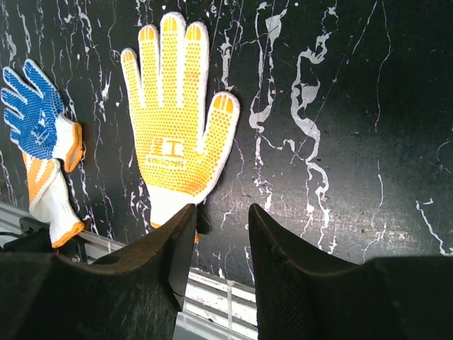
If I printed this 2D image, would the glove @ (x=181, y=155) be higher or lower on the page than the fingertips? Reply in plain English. In the 2D image, the glove @ (x=181, y=155) appears higher than the fingertips.
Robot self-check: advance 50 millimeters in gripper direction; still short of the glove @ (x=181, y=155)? Yes
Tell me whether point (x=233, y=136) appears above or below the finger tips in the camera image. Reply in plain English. Point (x=233, y=136) appears above the finger tips in the camera image.
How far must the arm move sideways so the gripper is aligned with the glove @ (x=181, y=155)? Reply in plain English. 46 millimeters to the left or so.
